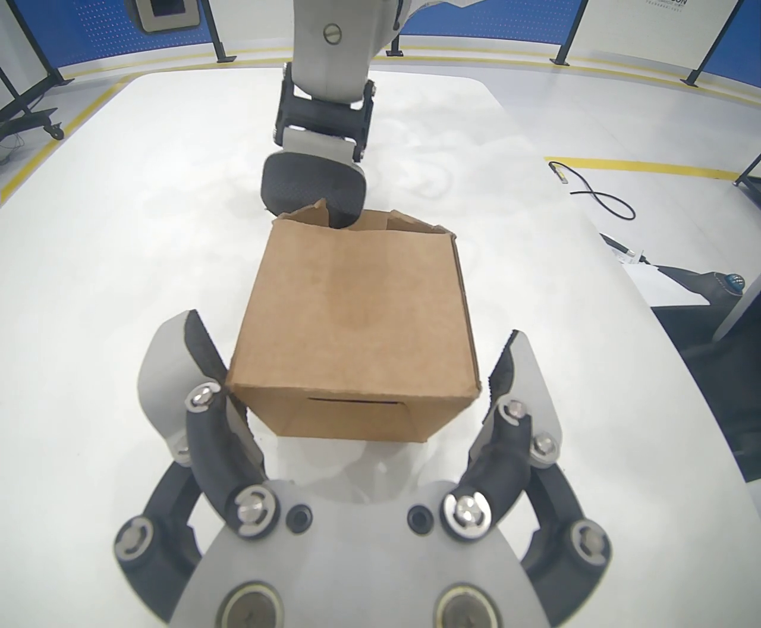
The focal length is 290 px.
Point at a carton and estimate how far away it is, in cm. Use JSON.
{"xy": [357, 310], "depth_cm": 10.3}
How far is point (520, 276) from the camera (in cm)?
22.7
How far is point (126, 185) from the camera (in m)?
0.27
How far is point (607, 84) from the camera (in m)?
2.18
